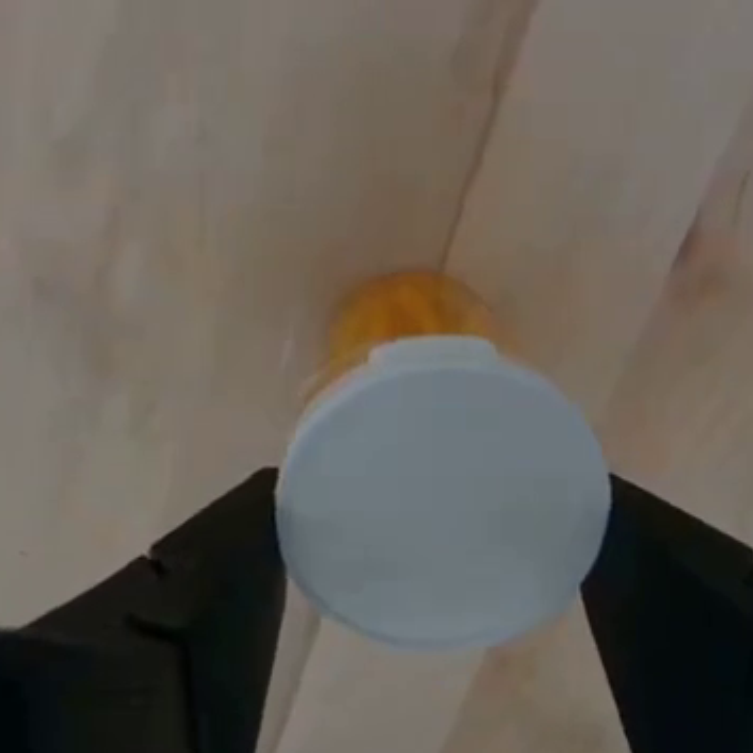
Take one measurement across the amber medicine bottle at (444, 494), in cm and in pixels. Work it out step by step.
Real size: about 4.7 cm
Edges: (389, 644), (499, 347)
Size in the image = sqrt((499 - 389)^2 + (644 - 347)^2) = 317 px
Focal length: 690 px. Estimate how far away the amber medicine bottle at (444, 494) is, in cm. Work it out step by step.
Depth = focal length * real size / size in the image = 690 * 4.7 / 317 = 10.2 cm
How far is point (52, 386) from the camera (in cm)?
16.0
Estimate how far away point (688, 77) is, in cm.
13.7
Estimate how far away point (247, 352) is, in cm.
15.8
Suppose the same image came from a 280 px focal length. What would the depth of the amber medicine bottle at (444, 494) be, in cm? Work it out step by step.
Depth = focal length * real size / size in the image = 280 * 4.7 / 317 = 4.2 cm
